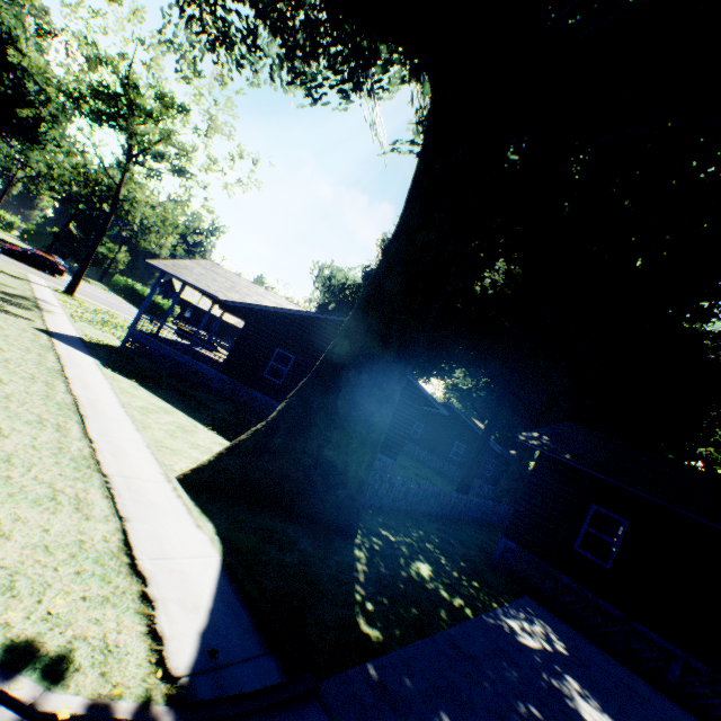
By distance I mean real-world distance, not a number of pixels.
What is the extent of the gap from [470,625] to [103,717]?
7.01 meters

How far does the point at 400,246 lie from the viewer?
9688 millimetres

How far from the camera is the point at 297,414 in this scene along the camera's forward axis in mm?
8586

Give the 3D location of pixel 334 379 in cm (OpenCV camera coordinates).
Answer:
(-65, 46, 887)

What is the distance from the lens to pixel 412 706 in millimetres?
4656

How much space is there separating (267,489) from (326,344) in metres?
11.2

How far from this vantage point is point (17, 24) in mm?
54250

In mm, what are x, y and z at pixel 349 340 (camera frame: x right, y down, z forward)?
(-269, -496, 9070)

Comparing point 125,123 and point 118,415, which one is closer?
point 118,415

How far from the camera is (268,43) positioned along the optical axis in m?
25.3

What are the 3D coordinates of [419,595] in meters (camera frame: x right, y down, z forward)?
(1.28, 5.09, 7.81)

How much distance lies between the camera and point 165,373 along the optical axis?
56.9 ft

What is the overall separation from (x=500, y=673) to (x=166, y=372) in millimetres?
17270

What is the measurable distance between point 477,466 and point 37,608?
61.0 feet

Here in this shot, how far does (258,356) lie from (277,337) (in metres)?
1.39

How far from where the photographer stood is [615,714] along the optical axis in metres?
6.97

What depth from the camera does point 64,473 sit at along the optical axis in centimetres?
564

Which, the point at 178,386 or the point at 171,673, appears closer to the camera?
the point at 171,673

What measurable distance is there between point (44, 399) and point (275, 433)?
16.4 feet

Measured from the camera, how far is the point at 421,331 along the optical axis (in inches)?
381

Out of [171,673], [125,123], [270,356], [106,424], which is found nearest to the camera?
[171,673]

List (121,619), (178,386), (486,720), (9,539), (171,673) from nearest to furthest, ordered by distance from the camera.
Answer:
(171,673) < (121,619) < (9,539) < (486,720) < (178,386)
